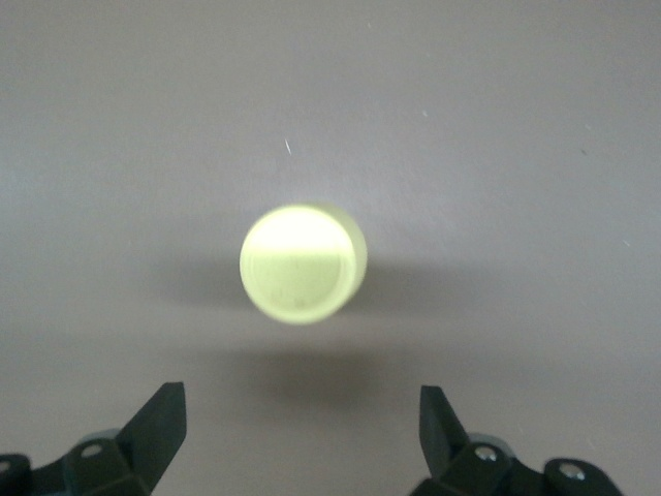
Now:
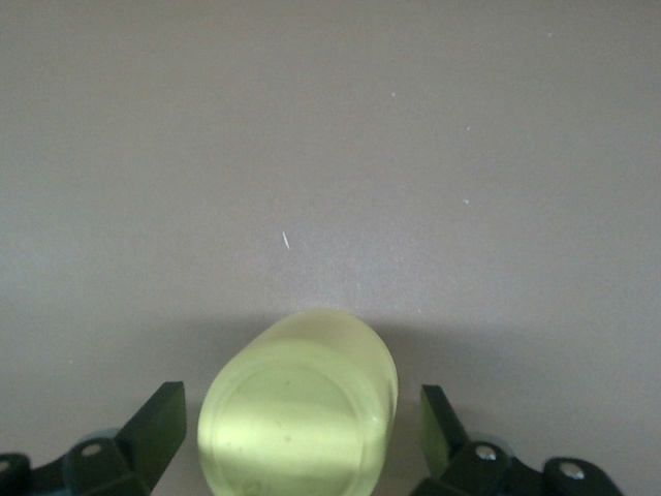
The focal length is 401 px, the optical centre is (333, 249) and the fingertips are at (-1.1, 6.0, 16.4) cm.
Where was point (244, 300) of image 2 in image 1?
[257, 195]
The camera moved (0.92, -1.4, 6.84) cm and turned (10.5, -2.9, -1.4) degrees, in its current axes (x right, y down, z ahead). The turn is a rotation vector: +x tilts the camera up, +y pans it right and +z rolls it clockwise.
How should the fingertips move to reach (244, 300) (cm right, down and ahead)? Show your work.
Same point in image 1: (257, 195)
Lens distortion: small
Without the rotation = (257, 195) rotated by (-10.5, 2.9, 1.4) degrees = (279, 267)
Shift in x = 279 - 244 = 35 px
Pixels from centre = 279 - 333 = -54 px
Depth = (focal length · move right - pixels from centre · move ahead) / shift = (401 · 0.92 - (-54) · 6.84) / 35 = (368.92 - (-369.36)) / 35 = 738.28 / 35 = 21.1 cm
Right of the camera = (x - centre x) · depth / focal length = (244 - 333) · 21.1 / 401 = -4.7 cm
Down from the camera = (y - centre y) · depth / focal length = (300 - 249) · 21.1 / 401 = 2.7 cm
From the fingertips = (right, down, depth) - fingertips = (-4.7, 2.7, 21.1) - (-1.1, 6.0, 16.4) = (-3.6, -3.3, 4.7) cm
Between the fingers? no
